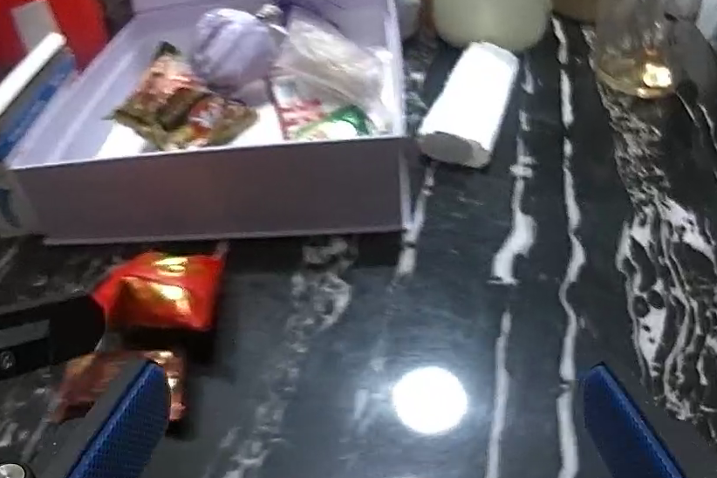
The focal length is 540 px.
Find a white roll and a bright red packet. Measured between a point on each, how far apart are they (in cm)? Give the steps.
White roll: pixel (472, 105), depth ≈ 33.2 cm
Bright red packet: pixel (162, 289), depth ≈ 22.0 cm
Difference across the image ≈ 18.3 cm
Depth difference = 33.2 - 22.0 = 11.2 cm
Straight-line distance = √(difference across the image² + depth difference²) = √(18.3² + 11.2²) = 21.5 cm
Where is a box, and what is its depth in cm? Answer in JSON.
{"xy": [223, 188], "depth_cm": 26.2}
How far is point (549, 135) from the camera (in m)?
0.339
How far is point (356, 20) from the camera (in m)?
0.421
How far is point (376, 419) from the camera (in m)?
0.202
